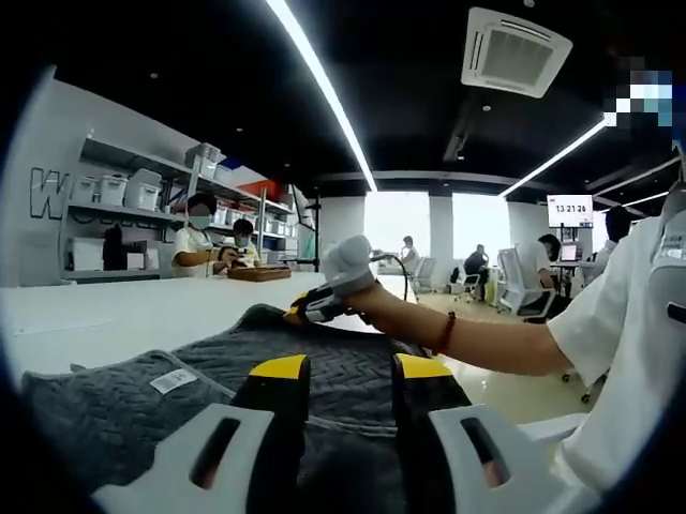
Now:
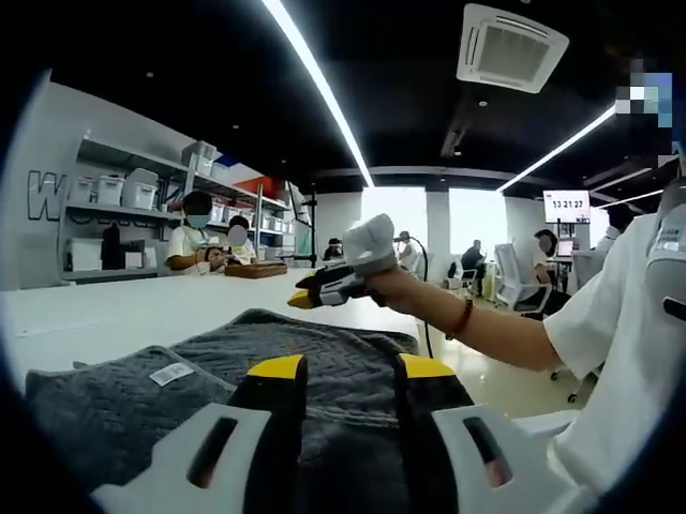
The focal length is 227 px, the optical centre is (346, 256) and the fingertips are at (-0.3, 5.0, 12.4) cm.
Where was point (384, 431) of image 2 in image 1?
[394, 440]
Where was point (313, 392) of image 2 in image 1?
[324, 401]
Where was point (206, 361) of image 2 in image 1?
[209, 368]
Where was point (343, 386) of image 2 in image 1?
[355, 394]
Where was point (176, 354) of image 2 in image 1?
[178, 360]
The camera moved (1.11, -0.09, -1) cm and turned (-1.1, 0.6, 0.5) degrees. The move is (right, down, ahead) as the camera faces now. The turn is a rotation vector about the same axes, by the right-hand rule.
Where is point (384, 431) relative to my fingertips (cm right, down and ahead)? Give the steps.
Match in image 1: (394, 440)
Lens distortion: too large to triangulate
Depth ≈ 13.0 cm
Right of the camera ≈ 2.8 cm
Down from the camera ≈ 13.1 cm
Offset = (right, down, depth) - fingertips = (2.8, 13.1, 13.0) - (-0.3, 5.0, 12.4) = (3.1, 8.1, 0.6) cm
Between the fingers? no
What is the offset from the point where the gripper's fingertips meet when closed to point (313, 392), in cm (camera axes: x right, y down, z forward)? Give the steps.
Match in image 1: (324, 401)
Lens distortion: too large to triangulate
Depth ≈ 19.6 cm
Right of the camera ≈ -3.3 cm
Down from the camera ≈ 13.6 cm
Offset = (right, down, depth) - fingertips = (-3.3, 13.6, 19.6) - (-0.3, 5.0, 12.4) = (-3.0, 8.6, 7.2) cm
Between the fingers? no
